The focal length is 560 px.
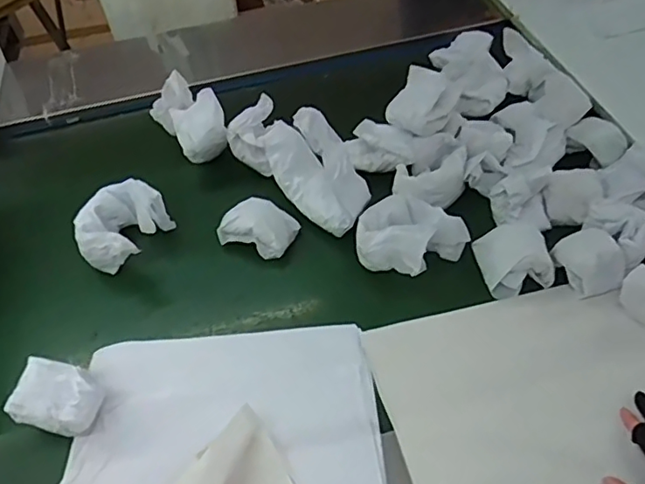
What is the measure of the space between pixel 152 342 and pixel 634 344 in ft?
2.01

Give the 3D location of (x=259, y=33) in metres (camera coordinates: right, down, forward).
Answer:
(-0.238, -0.782, 2.115)

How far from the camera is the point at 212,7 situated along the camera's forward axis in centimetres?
196.1

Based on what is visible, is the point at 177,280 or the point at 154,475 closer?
the point at 154,475

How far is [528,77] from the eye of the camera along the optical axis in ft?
3.33

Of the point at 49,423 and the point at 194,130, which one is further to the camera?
the point at 194,130

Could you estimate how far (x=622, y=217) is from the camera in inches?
29.36

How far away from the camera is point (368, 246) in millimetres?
766

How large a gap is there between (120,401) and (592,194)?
2.289ft

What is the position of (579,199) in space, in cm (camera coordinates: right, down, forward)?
(37.2, -6.1, 81.5)

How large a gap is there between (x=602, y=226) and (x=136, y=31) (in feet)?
5.65

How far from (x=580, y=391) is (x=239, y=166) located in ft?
2.01

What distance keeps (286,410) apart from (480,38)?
81.9 cm

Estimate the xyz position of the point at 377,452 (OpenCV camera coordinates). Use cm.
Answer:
(6.0, 22.8, 61.2)

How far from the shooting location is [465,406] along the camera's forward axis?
63.8 centimetres

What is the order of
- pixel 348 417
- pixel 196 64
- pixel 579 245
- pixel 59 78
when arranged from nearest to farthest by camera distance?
pixel 348 417, pixel 579 245, pixel 59 78, pixel 196 64

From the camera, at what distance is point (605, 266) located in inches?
29.22

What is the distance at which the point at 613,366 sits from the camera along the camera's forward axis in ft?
2.22

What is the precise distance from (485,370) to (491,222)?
26.6cm

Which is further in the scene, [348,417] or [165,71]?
[165,71]

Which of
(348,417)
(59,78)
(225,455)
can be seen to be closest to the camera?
(225,455)

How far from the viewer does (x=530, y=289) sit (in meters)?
0.77

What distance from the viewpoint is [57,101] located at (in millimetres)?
1090
